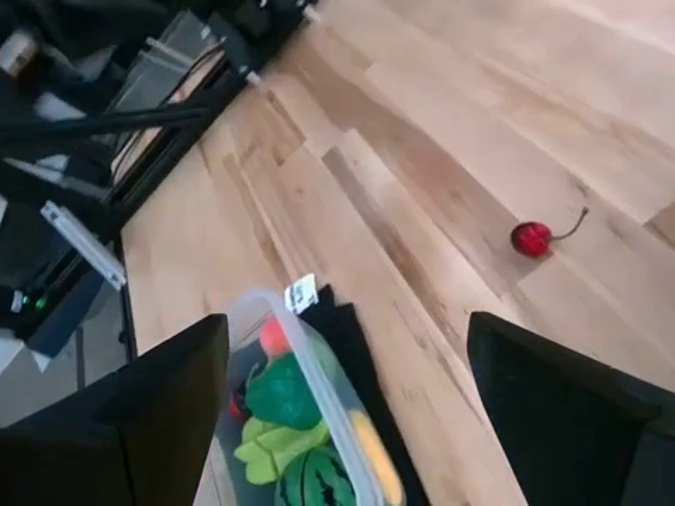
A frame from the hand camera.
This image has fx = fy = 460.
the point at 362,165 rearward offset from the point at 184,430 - 33.7 cm
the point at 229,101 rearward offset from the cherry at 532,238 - 31.2 cm
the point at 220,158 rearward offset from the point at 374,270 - 20.1 cm
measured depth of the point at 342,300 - 37.2 cm
